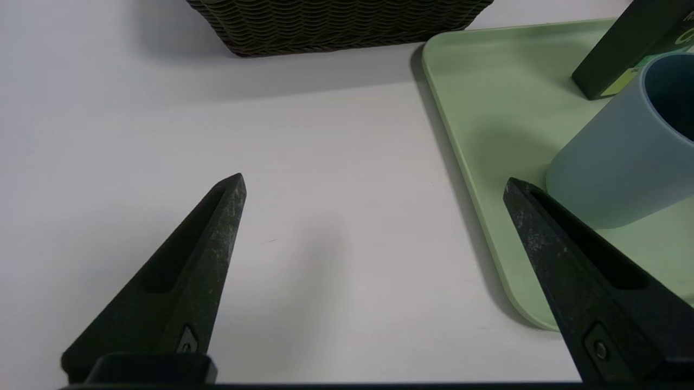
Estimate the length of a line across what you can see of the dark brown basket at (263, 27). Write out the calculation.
True size: about 22.4 cm
Edge pixels: (213, 28), (463, 28)
Size in the image = 463 - 213 = 250 px
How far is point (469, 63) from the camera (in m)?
0.325
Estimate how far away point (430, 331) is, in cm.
22.0
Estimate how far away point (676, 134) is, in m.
0.163
